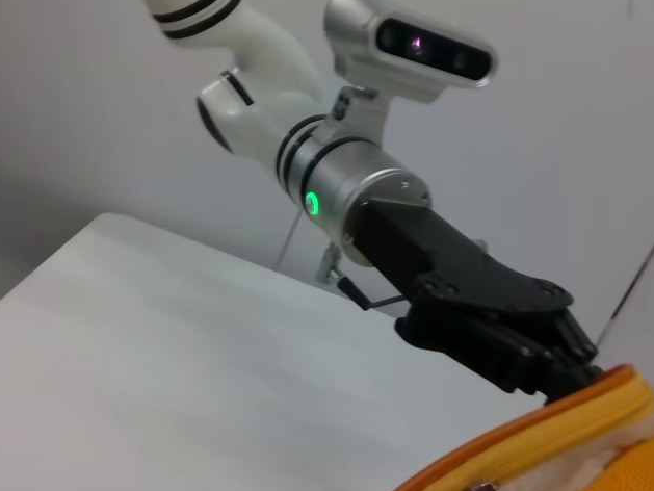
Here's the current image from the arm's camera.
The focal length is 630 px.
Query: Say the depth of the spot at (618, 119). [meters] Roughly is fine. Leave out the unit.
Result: 0.78
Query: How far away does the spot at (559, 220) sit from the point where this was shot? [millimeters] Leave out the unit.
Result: 837
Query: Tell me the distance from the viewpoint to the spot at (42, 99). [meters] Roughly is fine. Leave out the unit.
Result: 0.76
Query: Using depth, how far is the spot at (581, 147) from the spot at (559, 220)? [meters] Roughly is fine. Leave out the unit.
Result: 0.10
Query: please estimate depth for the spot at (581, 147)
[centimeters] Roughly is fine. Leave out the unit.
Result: 80
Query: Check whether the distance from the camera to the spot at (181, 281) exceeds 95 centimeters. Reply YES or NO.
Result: NO
